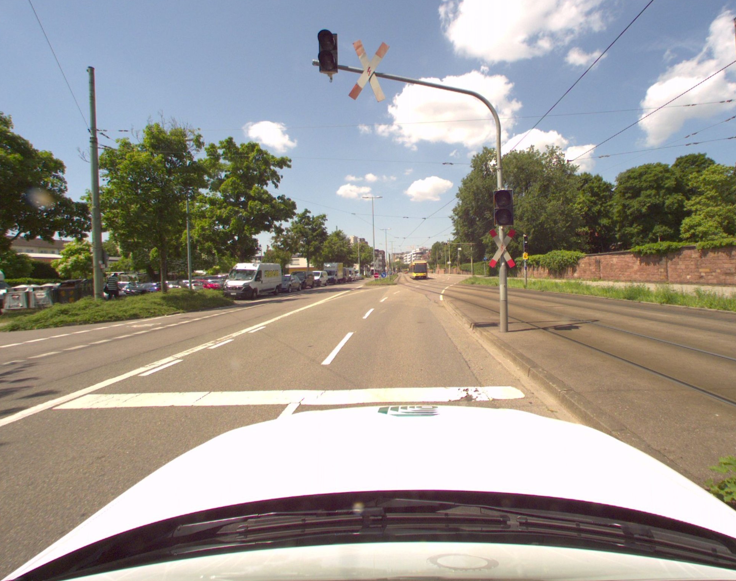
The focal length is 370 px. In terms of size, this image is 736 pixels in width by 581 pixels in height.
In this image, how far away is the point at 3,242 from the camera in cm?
2099

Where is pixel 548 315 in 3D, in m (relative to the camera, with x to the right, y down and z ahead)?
(5.00, 0.69, 9.78)

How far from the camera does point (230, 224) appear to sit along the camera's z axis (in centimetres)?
2782

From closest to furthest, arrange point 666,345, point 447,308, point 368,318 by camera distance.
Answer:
point 666,345
point 368,318
point 447,308

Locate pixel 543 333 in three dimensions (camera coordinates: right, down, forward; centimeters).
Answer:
(367, 88, 739)

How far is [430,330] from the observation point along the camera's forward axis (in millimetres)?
9120

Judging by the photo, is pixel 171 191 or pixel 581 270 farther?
pixel 581 270

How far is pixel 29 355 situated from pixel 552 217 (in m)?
44.2

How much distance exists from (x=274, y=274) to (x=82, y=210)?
1170 cm

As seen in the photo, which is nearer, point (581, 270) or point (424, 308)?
point (424, 308)

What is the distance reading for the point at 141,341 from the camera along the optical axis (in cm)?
960

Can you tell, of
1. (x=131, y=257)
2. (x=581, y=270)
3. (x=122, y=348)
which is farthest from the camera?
(x=131, y=257)

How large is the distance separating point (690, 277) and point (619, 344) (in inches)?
642

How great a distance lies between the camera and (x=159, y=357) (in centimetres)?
735

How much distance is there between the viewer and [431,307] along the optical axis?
1445cm

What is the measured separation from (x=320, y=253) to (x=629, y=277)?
121 feet

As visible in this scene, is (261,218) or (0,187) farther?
(261,218)

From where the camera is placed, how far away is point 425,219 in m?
28.6

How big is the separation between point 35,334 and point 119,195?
788 cm

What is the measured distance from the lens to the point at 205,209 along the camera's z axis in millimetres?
28688

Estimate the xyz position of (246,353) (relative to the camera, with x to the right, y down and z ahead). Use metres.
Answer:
(-2.26, 1.17, 7.35)

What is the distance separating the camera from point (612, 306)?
1152cm

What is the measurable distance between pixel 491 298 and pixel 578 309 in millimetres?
5752
